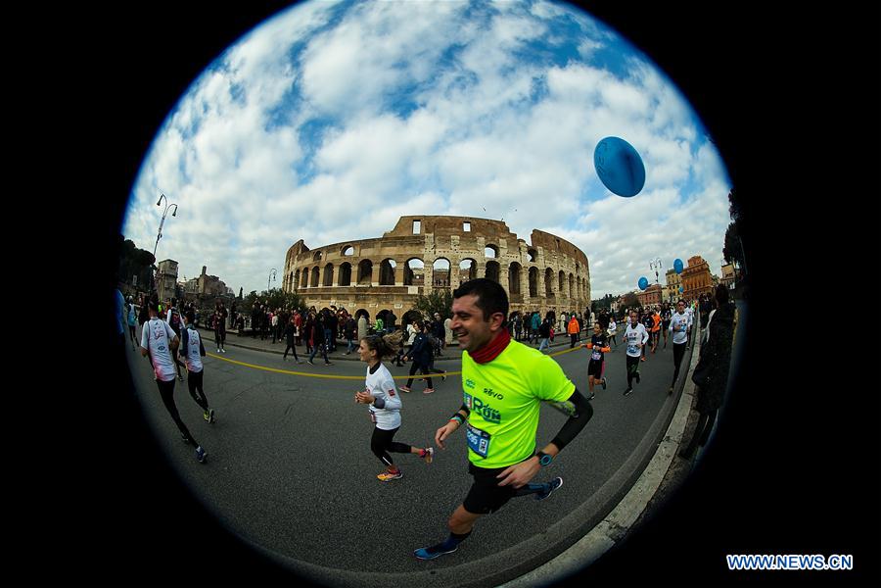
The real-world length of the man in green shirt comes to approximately 172 centimeters.
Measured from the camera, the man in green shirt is 217 centimeters away.
